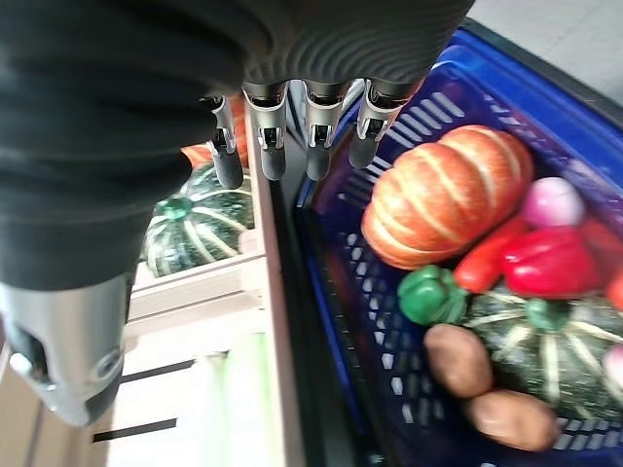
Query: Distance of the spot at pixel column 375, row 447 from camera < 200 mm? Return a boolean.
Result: false
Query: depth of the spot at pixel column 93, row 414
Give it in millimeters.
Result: I'd say 83 mm.
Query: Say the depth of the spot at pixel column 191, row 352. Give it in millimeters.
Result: About 525 mm.
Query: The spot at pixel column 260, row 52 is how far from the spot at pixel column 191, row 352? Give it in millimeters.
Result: Roughly 536 mm.
